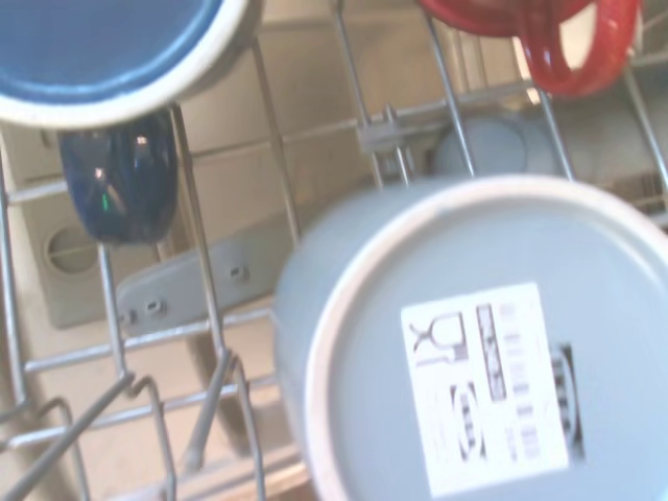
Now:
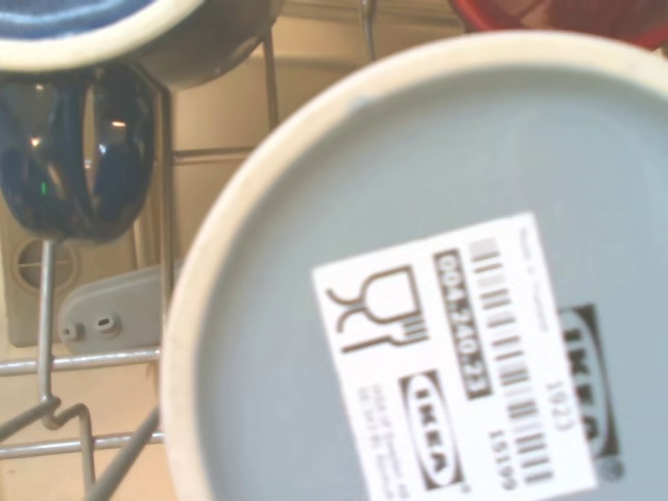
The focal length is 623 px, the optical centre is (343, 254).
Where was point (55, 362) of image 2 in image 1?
[126, 344]
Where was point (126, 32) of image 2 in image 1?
[166, 88]
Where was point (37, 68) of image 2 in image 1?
[101, 123]
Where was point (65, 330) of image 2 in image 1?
[121, 316]
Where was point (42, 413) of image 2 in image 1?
[124, 386]
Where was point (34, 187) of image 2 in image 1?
[101, 208]
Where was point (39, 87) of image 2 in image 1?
[95, 134]
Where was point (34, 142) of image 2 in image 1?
[98, 174]
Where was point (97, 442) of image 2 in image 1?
[165, 405]
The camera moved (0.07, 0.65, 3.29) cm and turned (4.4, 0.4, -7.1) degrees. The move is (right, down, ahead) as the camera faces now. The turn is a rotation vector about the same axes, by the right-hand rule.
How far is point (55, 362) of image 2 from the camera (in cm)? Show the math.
In image 1: (126, 344)
Lens distortion: small
Corrected for the turn = (126, 344) rotated by (-4.4, -0.4, 7.1) degrees = (106, 365)
Disparity in x = 106 - 55 = 51 px
Pixels from centre = 106 - 343 = -237 px
Depth = (focal length * move right - pixels from centre * move ahead) / disparity = (623 * 0.07 - (-237) * 3.29) / 51 = (43.61 - (-779.73)) / 51 = 823.34 / 51 = 16.1 cm
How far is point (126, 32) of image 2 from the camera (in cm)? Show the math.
In image 1: (166, 88)
Lens distortion: small
Corrected for the turn = (166, 88) rotated by (-4.4, -0.4, 7.1) degrees = (183, 118)
Disparity in y = 118 - 32 = 86 px
Pixels from centre = 118 - 254 = -136 px
Depth = (focal length * move down - pixels from centre * move ahead) / disparity = (623 * 0.65 - (-136) * 3.29) / 86 = (404.95 - (-447.44)) / 86 = 852.39 / 86 = 9.9 cm
